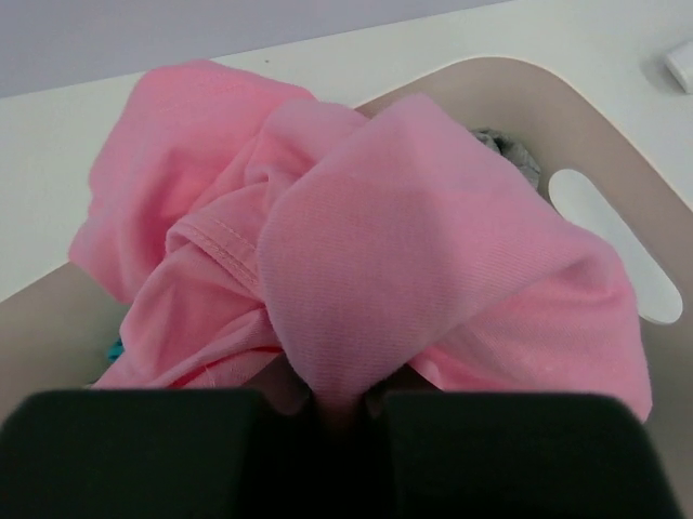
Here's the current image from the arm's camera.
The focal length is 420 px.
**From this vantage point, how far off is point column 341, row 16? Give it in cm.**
~31.7 centimetres.

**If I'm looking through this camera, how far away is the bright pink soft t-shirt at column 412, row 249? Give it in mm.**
~79 millimetres.

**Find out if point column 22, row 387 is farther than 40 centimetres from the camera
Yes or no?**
No.

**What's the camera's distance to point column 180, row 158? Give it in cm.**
~14.4 centimetres.

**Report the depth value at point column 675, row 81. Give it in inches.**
~11.6 inches.

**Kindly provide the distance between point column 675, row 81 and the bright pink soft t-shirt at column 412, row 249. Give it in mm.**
~332 millimetres.

